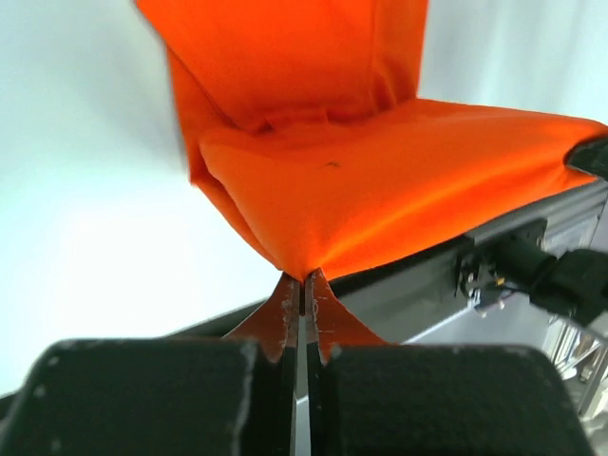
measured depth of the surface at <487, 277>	53 centimetres
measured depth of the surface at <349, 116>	30 centimetres
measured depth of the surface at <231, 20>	23 centimetres
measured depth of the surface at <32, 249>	23 centimetres
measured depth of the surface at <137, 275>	27 centimetres
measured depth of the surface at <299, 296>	11 centimetres
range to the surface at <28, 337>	25 centimetres
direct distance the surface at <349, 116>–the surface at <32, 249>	24 centimetres
